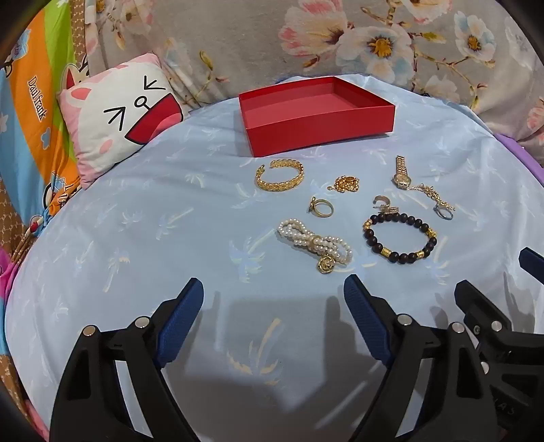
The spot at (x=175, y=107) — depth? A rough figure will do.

48 cm

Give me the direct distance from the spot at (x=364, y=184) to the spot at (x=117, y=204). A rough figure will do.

36 cm

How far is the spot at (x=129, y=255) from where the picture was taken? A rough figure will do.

19 cm

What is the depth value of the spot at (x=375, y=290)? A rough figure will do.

13 cm

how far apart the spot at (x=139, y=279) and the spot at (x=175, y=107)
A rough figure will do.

52 cm

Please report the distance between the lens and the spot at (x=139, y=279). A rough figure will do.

16 cm

